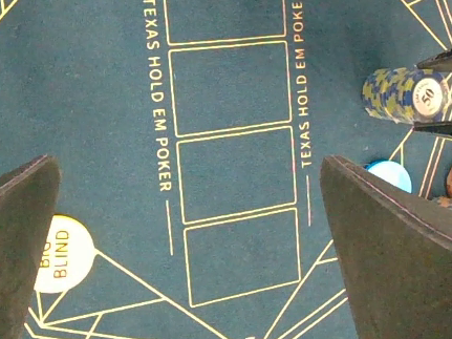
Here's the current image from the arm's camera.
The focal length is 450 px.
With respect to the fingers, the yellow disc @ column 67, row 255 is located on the left.
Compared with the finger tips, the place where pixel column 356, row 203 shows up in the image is lower.
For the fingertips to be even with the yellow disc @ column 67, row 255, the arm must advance 0.03 m.
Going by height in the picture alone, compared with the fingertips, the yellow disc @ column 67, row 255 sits lower.
